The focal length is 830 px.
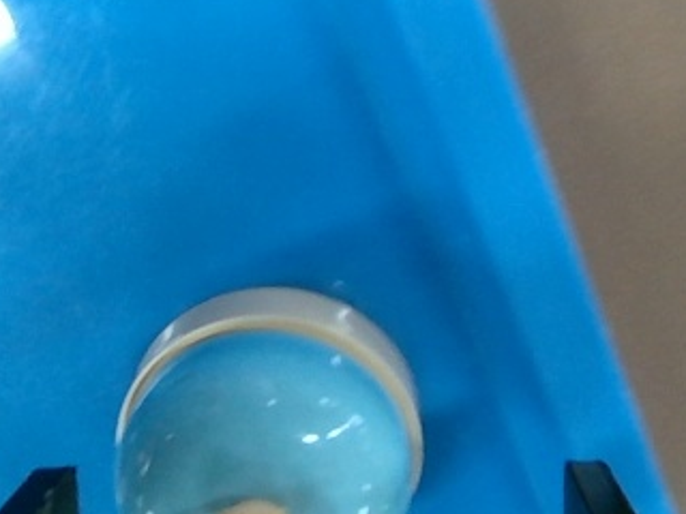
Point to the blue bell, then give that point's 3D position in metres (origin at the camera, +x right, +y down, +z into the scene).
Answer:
[269, 444], at (-0.013, 0.032, 0.147)

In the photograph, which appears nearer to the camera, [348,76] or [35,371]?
[348,76]

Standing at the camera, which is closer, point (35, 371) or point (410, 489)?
point (410, 489)

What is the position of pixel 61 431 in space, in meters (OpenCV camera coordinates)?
(-0.064, 0.039, 0.195)

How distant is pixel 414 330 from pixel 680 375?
2.46 inches

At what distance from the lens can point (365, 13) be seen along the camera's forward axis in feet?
0.510

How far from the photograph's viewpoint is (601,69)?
16.3cm

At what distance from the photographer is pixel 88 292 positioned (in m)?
0.181

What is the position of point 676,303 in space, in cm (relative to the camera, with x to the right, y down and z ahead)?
(7.4, 1.0, 18.1)

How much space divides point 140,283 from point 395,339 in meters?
0.056

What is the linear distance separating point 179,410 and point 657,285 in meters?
0.104

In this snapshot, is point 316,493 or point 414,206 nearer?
point 316,493

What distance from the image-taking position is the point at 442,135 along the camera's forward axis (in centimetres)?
13.6

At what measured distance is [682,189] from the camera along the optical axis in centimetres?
17.2

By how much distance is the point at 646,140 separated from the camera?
0.552 feet

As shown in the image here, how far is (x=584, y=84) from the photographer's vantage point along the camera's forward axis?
0.164m

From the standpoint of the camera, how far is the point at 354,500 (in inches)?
5.84

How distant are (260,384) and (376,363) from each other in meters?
0.023
